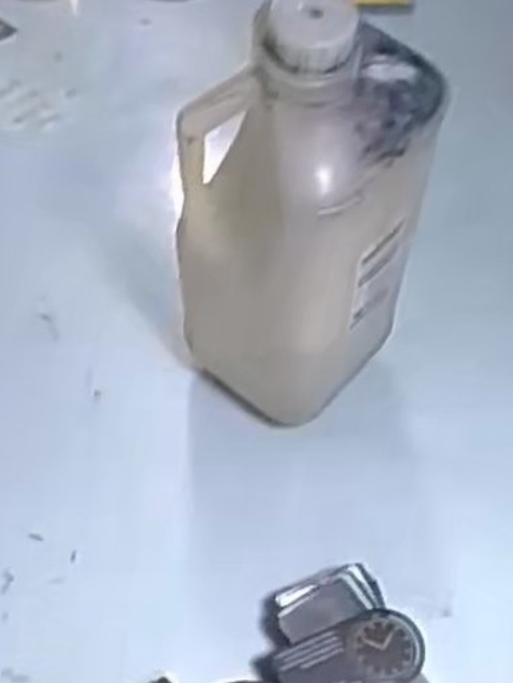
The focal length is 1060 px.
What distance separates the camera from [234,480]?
2.307ft

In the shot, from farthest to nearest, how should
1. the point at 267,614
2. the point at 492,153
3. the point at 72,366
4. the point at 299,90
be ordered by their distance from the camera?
the point at 492,153 > the point at 72,366 > the point at 267,614 > the point at 299,90

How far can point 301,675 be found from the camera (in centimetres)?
60.1

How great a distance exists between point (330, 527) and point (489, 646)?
0.125 m

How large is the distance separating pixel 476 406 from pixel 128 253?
272mm

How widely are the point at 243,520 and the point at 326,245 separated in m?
0.226

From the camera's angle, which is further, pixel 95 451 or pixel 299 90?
pixel 95 451

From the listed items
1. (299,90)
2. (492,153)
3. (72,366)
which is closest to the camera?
(299,90)

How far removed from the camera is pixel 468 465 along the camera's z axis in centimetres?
70.7

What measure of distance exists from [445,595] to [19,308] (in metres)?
0.376

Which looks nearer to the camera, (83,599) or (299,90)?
(299,90)

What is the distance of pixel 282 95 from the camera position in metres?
0.519

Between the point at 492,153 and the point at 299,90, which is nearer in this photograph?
the point at 299,90

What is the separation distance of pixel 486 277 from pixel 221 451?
23.8 centimetres

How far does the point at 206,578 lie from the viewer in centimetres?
67.3

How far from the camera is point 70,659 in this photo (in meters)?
0.650

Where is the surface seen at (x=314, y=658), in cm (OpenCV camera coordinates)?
(3.5, 18.7, 60.6)

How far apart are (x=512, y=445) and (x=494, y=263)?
0.150 m

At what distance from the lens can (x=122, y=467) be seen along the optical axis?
0.711 metres

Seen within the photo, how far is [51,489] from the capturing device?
707 mm

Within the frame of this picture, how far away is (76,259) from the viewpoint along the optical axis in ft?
2.640

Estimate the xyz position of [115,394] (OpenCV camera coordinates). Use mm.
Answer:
(-99, 38, 742)

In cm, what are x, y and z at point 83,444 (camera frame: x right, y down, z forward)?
(-12.0, 7.2, 72.8)
